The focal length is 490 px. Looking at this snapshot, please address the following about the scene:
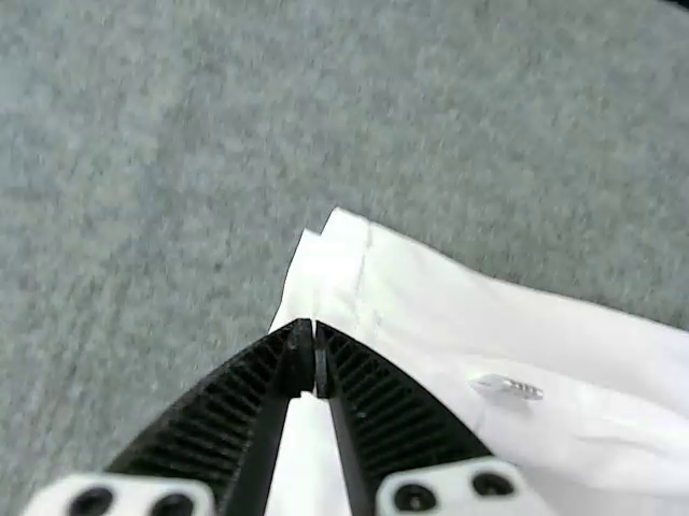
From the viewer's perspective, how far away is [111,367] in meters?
0.229

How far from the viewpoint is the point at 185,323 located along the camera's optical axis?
239mm

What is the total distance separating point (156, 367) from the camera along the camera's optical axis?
9.16 inches

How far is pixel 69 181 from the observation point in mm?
243

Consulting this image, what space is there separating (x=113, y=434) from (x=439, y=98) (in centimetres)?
24.6

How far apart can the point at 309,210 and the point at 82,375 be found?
5.29 inches

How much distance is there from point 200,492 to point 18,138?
23.6 cm

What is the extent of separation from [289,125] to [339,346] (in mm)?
176

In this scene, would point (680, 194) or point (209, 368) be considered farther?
point (680, 194)

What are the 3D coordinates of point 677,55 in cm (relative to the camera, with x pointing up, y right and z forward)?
(13.1, 22.9, 32.3)

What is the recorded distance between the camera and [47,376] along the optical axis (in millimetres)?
224

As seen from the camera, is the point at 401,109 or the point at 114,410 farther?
the point at 401,109

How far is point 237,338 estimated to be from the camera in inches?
9.51

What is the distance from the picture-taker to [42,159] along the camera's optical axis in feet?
0.797

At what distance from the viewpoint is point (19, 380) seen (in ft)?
0.729

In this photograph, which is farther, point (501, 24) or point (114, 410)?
point (501, 24)

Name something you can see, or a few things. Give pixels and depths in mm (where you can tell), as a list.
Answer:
- small label [506, 385]
- white shirt [452, 312]: 239 mm

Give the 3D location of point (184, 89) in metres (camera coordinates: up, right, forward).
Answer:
(0.087, -0.078, 0.261)
